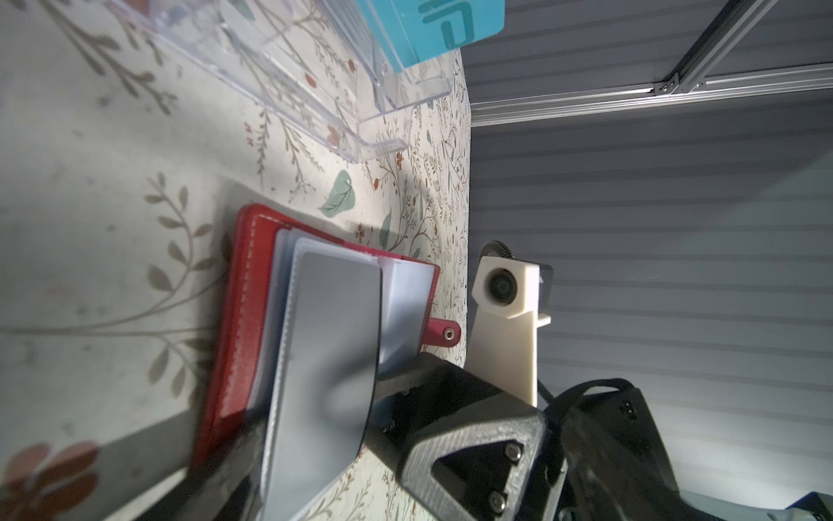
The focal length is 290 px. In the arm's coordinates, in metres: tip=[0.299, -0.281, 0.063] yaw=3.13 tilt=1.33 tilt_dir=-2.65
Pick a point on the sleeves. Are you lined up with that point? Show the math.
Sleeves: at (339, 374)
Going straight down, the gripper lands at: (308, 414)
Error right in the picture ≈ 0.014 m
Error up in the picture ≈ 0.009 m
Picture right, in the arm's axes = (cos(yaw), sin(yaw)) = (cos(3.13), sin(3.13)) = (-1.000, 0.012)
Picture up, in the arm's axes = (-sin(yaw), cos(yaw)) = (-0.012, -1.000)
Move = error right × picture right + error up × picture up = 0.014 × (-1.000, 0.012) + 0.009 × (-0.012, -1.000) = (-0.014, -0.009) m
New position = tip + move = (0.299, -0.281) + (-0.014, -0.009) = (0.285, -0.290) m
Distance to move = √((-0.014)² + (-0.009)²) = 0.017 m
Lined up (within 0.02 m)? 0.017 < 0.02, so yes
